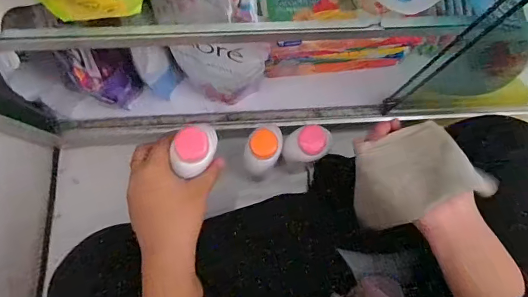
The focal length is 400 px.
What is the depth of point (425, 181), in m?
0.374
